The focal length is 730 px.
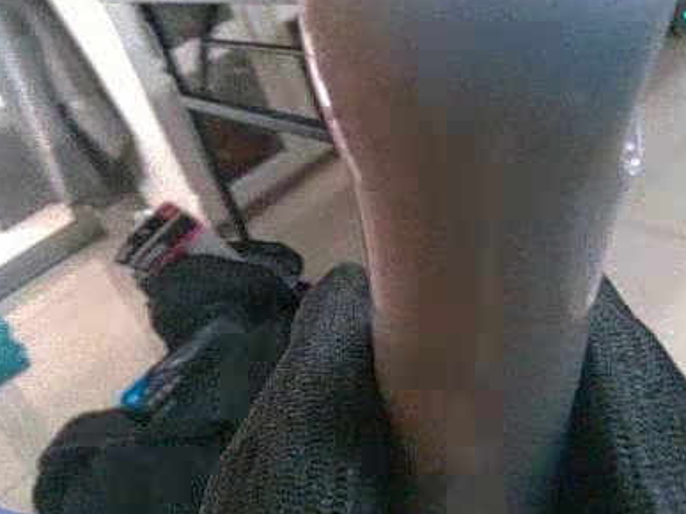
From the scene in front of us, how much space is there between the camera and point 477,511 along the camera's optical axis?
0.07 meters

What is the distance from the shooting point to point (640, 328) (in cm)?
8.2

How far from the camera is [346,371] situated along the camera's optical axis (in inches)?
2.75

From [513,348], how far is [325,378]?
0.02m

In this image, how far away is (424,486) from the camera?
0.07 m

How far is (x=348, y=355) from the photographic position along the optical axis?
7.0 centimetres

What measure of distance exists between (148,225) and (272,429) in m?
1.12

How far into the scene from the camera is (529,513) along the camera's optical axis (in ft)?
0.23

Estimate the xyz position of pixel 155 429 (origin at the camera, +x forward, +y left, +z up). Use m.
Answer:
(0.815, 0.204, -0.189)

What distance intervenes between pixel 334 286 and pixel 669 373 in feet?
0.12

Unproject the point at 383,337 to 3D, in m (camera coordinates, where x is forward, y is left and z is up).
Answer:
(0.065, -0.004, -0.007)

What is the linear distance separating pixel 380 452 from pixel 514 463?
0.01 meters

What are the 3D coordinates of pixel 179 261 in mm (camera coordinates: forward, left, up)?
(1139, 248, -7)

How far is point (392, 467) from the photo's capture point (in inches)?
2.73

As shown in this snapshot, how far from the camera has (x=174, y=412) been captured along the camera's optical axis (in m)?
0.97

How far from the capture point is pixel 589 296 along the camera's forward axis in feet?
0.20

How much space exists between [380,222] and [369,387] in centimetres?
1.9
